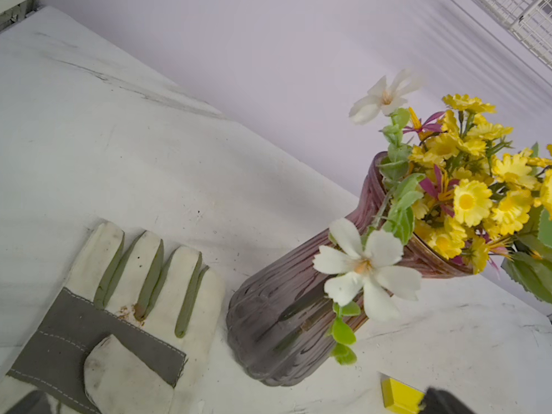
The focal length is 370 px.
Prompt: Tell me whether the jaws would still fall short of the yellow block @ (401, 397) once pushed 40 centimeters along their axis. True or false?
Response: False.

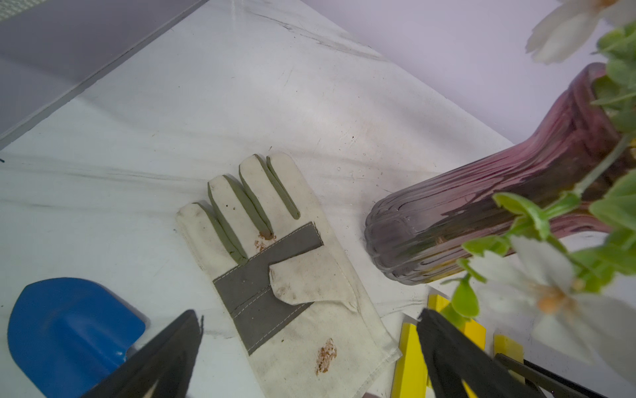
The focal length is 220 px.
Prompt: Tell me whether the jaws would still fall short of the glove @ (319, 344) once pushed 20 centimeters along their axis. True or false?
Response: False.

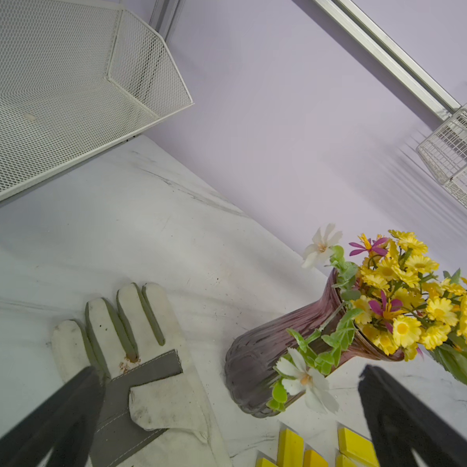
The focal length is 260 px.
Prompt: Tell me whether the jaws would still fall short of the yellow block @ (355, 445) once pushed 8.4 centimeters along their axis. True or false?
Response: True.

